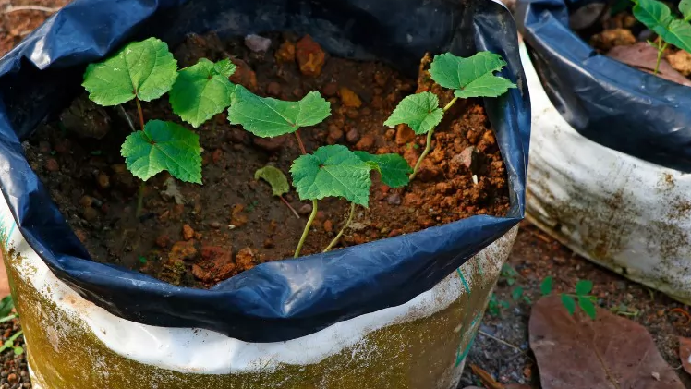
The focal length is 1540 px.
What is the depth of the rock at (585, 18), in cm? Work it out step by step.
Edges: (569, 24), (606, 6)
True size ≈ 3.0 cm
Size in pixels = √((606 - 569)² + (24 - 6)²) = 41 px
Depth = focal length · true size / size in pixels = 1540 · 3.0 / 41 = 112.7 cm
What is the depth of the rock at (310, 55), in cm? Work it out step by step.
Edges: (307, 34), (307, 75)
True size ≈ 2.7 cm
Size in pixels = 75 - 34 = 41 px
Depth = focal length · true size / size in pixels = 1540 · 2.7 / 41 = 101.4 cm
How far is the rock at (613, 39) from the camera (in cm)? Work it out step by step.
Edges: (591, 44), (632, 33)
True size ≈ 3.1 cm
Size in pixels = √((632 - 591)² + (44 - 33)²) = 42 px
Depth = focal length · true size / size in pixels = 1540 · 3.1 / 42 = 113.7 cm
